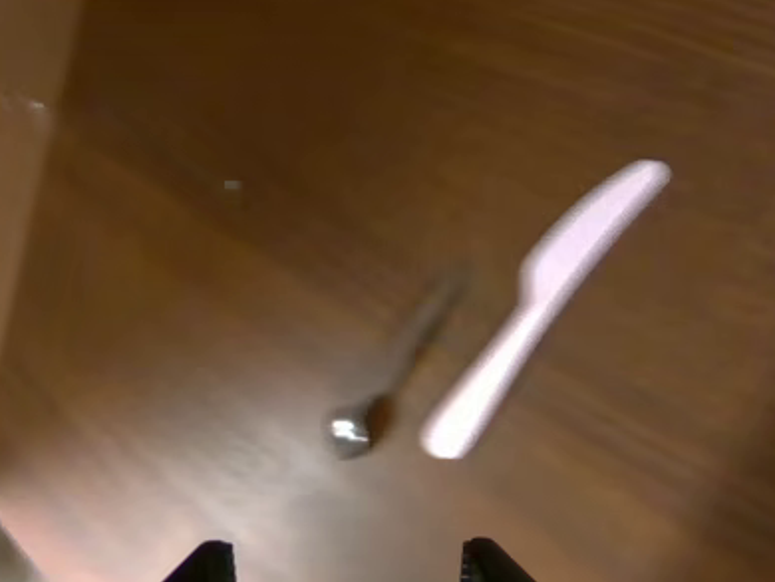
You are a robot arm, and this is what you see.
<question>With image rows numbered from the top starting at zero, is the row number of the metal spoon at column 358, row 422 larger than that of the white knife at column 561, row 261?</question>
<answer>Yes.</answer>
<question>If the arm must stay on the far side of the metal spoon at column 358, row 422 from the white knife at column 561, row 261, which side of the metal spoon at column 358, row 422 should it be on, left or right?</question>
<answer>Left.</answer>
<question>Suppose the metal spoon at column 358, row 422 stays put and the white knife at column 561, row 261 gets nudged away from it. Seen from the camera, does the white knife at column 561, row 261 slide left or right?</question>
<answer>Right.</answer>
